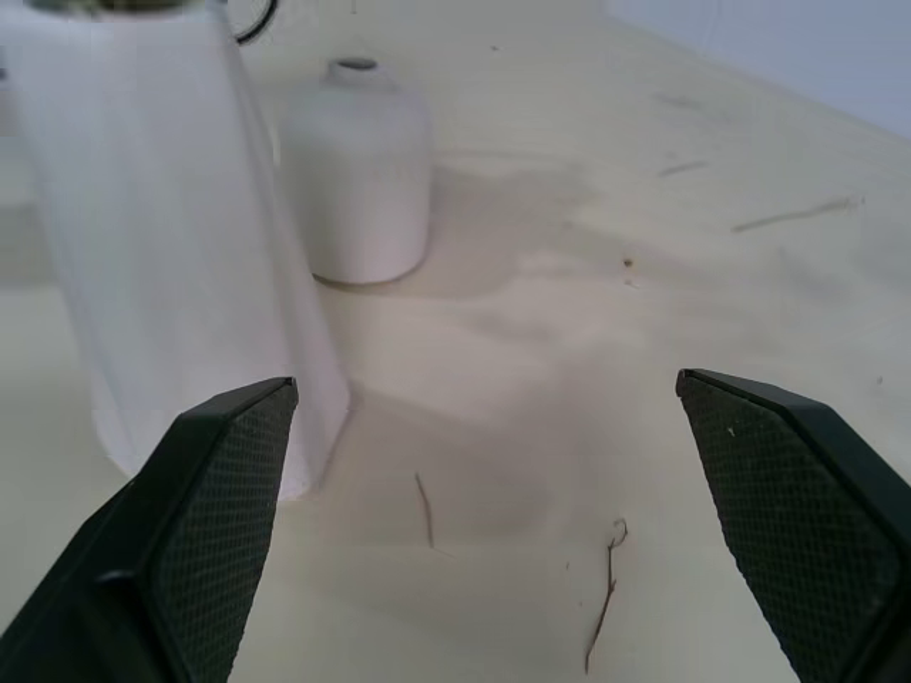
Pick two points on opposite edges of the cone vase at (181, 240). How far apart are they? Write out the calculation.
Physical size ≈ 5.5 cm
Edges: (58, 273), (289, 212)
Size in the image = √((289 - 58)² + (273 - 212)²) = 239 px
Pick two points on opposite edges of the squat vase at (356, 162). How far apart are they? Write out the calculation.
Physical size ≈ 10.0 cm
Edges: (356, 57), (356, 283)
Size in the image = 283 - 57 = 226 px
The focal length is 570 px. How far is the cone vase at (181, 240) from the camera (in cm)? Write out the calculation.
Depth = focal length × physical size / size in the image = 570 × 5.5 / 239 = 13.1 cm
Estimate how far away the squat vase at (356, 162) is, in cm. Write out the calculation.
Depth = focal length × physical size / size in the image = 570 × 10.0 / 226 = 25.2 cm
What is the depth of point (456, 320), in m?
0.274
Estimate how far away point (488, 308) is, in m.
0.284
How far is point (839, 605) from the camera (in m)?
0.063
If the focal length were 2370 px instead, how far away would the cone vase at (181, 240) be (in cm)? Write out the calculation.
Depth = focal length × physical size / size in the image = 2370 × 5.5 / 239 = 54.5 cm
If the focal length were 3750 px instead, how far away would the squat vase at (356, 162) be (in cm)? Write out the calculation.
Depth = focal length × physical size / size in the image = 3750 × 10.0 / 226 = 165.9 cm
